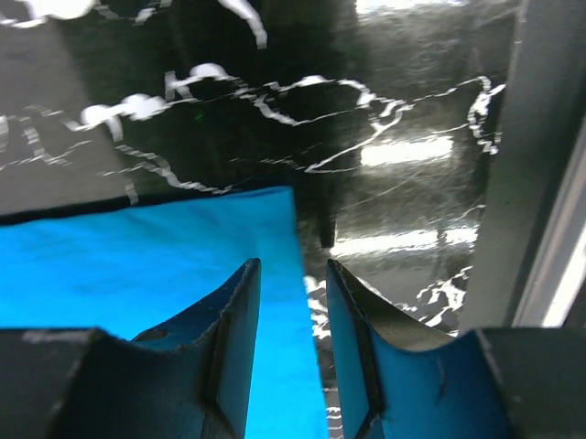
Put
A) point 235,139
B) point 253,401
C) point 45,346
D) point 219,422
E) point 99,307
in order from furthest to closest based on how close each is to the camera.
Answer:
point 253,401, point 99,307, point 235,139, point 219,422, point 45,346

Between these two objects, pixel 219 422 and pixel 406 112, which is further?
pixel 406 112

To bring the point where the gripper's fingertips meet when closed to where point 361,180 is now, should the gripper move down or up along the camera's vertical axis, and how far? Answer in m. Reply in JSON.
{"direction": "up", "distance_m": 0.036}

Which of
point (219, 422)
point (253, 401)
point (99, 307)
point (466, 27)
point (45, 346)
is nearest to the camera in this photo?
point (45, 346)

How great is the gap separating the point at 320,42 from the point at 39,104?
0.314ft

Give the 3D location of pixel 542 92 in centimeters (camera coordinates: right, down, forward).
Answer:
(8.1, -4.3, 11.7)

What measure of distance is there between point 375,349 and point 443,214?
9.8 cm

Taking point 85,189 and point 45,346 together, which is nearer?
point 45,346

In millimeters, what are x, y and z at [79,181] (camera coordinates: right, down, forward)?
(-84, -16, 137)

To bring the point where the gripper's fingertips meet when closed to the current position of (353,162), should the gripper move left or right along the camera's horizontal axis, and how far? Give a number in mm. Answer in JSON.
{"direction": "right", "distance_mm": 23}

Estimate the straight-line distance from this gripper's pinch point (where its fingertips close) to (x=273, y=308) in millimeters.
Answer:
37

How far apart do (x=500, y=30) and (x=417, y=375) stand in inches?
4.21

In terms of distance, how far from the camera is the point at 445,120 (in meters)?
0.122

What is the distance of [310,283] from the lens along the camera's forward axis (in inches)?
6.62

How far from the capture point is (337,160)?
131mm

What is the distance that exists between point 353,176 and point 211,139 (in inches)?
2.11

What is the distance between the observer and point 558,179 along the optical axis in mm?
136

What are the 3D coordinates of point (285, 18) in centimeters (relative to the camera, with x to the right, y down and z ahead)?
(-0.3, -6.0, 10.4)

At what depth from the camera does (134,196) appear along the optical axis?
0.141 metres

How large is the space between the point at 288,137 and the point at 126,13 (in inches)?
2.39

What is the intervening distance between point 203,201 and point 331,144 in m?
0.054

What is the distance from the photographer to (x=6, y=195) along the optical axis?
141mm

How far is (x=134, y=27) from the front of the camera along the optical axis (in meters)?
0.106

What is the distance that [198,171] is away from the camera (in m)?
0.134

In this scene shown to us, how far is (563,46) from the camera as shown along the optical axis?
10.9 cm

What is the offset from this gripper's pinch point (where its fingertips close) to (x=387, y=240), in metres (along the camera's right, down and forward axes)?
(0.040, -0.012, 0.003)

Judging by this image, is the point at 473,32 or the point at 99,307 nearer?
the point at 473,32
